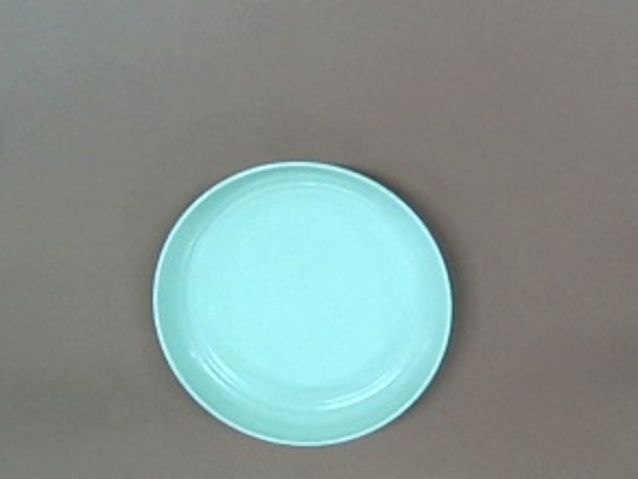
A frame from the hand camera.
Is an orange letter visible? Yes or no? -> no
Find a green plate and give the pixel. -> 302,302
